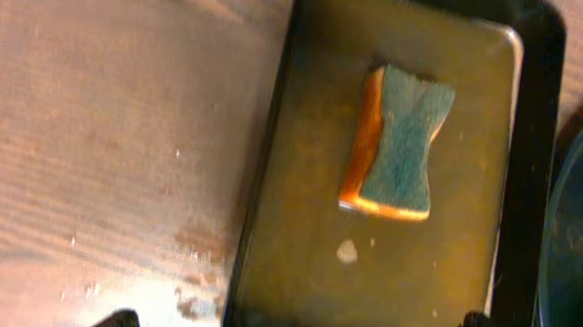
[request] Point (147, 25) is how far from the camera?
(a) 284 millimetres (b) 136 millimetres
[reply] a
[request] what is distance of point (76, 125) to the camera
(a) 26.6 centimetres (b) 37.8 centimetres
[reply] a
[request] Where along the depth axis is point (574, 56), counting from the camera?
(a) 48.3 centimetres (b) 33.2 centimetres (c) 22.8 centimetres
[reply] b
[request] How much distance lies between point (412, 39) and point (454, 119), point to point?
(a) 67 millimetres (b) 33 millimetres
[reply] a
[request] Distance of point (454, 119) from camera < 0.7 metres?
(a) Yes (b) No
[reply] a
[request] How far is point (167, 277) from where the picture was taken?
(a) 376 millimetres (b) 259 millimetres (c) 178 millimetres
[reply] b
